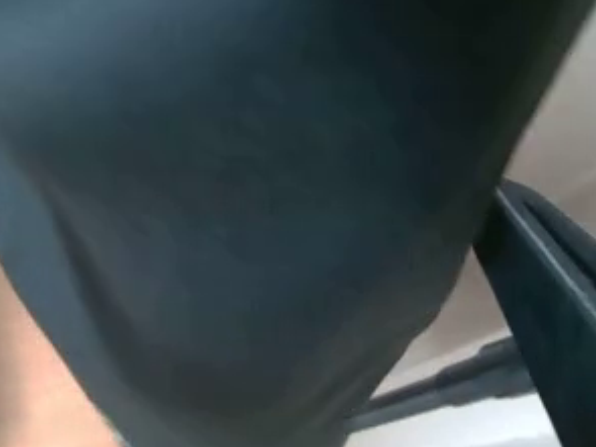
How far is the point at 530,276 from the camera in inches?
5.00

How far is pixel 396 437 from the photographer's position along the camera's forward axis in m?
0.97

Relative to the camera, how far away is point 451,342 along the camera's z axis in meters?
0.76

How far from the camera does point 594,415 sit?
111 millimetres

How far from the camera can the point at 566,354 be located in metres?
0.12

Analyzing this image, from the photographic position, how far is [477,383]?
41.2 centimetres
